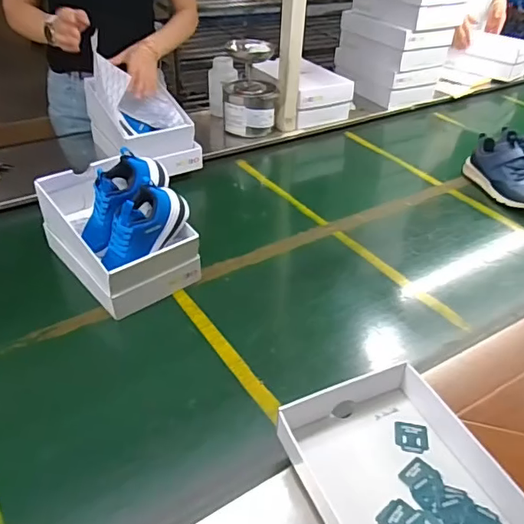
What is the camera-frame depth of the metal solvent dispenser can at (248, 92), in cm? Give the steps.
Edge pixels: (248, 39), (248, 138)
Actual size parallel to the image plane ≈ 25.2 cm
Size in pixels = 138 - 39 = 99 px
Focal length ≈ 500 px
Distance = focal length · actual size / size in pixels = 500 · 25.2 / 99 = 127.3 cm
